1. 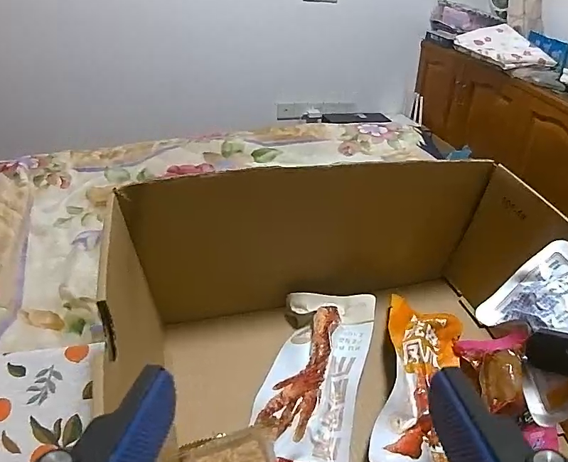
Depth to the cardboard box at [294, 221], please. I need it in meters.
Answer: 0.32 m
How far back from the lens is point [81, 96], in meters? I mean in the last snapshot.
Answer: 1.77 m
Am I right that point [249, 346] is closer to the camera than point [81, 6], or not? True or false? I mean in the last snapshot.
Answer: true
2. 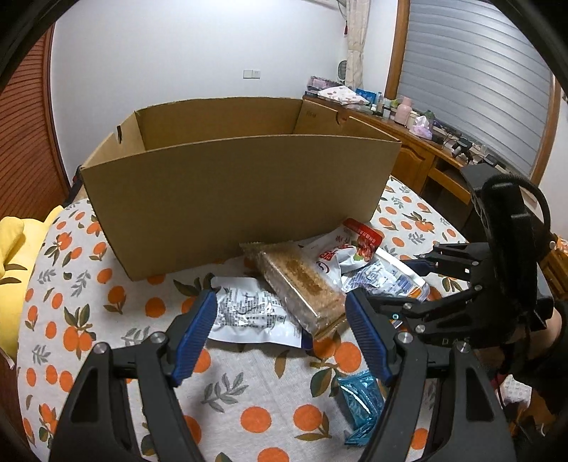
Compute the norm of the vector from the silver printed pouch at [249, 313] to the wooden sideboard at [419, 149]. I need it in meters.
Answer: 1.43 m
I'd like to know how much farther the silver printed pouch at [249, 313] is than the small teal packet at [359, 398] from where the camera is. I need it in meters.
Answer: 0.04 m
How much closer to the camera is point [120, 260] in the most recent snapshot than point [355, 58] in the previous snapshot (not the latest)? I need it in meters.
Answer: 1.91 m
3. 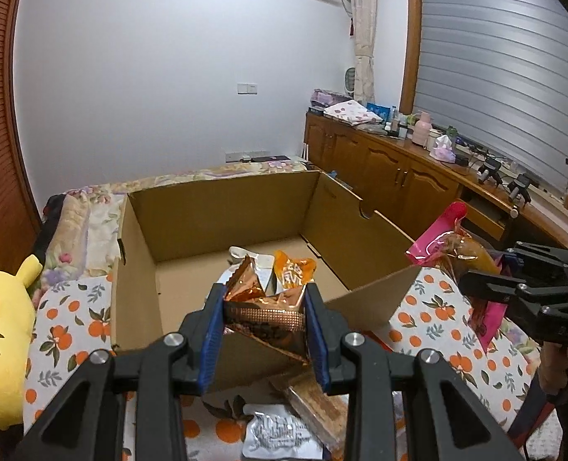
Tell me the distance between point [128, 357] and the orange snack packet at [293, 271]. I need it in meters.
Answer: 0.31 m
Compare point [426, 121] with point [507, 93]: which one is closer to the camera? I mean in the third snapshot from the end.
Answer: point [507, 93]
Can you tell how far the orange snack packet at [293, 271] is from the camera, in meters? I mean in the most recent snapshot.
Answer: 0.37 m
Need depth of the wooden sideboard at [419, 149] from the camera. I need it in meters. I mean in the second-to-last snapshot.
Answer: 1.10 m
